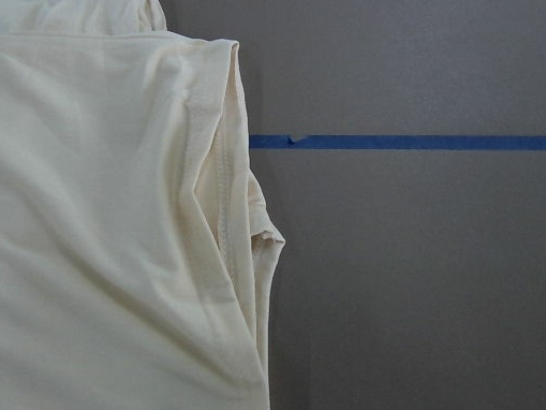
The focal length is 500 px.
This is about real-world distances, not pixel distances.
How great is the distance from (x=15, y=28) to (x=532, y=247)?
38.7 centimetres

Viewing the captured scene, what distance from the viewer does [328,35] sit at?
1.144 ft

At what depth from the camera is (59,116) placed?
0.329 m

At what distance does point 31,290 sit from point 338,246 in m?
0.179

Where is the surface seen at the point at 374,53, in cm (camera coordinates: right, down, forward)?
(7.1, -10.6, 34.0)

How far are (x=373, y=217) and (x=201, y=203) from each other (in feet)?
0.346

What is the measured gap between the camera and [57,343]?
0.932 feet

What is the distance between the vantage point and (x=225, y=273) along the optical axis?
29.0 centimetres

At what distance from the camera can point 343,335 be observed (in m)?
0.281

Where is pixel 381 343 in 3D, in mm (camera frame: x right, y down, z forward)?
(61, 78, 277)

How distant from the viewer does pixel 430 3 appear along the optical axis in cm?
35.0

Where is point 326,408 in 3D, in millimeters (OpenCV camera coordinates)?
(29, 109, 269)

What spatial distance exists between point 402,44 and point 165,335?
9.66 inches

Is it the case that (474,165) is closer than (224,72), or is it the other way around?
(474,165)

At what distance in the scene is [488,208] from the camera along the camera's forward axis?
11.67 inches

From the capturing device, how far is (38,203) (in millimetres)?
308

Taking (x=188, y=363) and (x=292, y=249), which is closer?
(x=188, y=363)

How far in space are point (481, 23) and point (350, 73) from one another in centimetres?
10.2

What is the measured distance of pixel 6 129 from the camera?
12.77 inches

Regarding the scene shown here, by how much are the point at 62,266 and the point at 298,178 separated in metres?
0.149

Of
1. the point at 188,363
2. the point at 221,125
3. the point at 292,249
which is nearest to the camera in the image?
the point at 188,363

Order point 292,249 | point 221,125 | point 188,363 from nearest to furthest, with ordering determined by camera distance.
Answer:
point 188,363, point 292,249, point 221,125

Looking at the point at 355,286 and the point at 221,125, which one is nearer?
the point at 355,286
